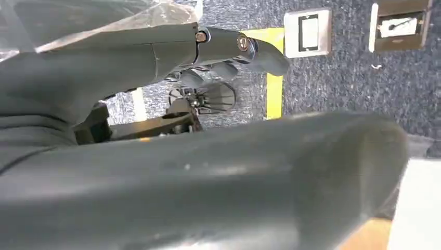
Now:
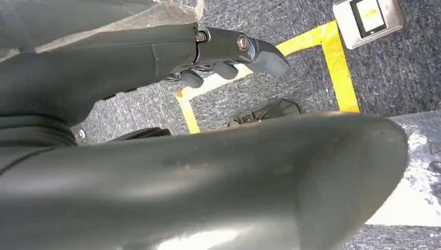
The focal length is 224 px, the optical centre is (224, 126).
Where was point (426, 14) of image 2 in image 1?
[346, 49]
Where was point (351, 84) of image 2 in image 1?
[281, 86]
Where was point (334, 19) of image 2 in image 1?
[283, 27]
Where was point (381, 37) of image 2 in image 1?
[312, 56]
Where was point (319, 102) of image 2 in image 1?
[253, 94]
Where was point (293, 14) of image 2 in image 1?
[252, 9]
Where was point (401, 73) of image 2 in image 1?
[317, 89]
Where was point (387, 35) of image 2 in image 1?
[317, 56]
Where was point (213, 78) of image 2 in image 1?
hidden
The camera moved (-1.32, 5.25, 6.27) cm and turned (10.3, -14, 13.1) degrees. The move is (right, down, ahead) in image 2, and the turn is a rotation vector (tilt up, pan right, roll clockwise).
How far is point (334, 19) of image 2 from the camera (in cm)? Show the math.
Same point in image 1: (283, 27)
Lens distortion: small
Without the rotation = (283, 27) rotated by (-10.3, 14, -13.1) degrees = (319, 49)
Parallax in y = 49 − 19 = 30 px
Pixels from centre = 49 − 126 = -77 px
Depth = (focal length × move down − pixels from centre × move ahead) ÷ parallax = (224 × 5.25 − (-77) × 6.27) ÷ 30 = (1176 − (-482.79)) ÷ 30 = 1658.79 ÷ 30 = 55.3 cm
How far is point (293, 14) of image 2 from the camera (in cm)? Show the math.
Same point in image 1: (252, 9)
Lens distortion: small
Without the rotation = (252, 9) rotated by (-10.3, 14, -13.1) degrees = (283, 43)
Parallax in y = 43 − 14 = 29 px
Pixels from centre = 43 − 126 = -83 px
Depth = (focal length × move down − pixels from centre × move ahead) ÷ parallax = (224 × 5.25 − (-83) × 6.27) ÷ 29 = (1176 − (-520.41)) ÷ 29 = 1696.41 ÷ 29 = 58.5 cm
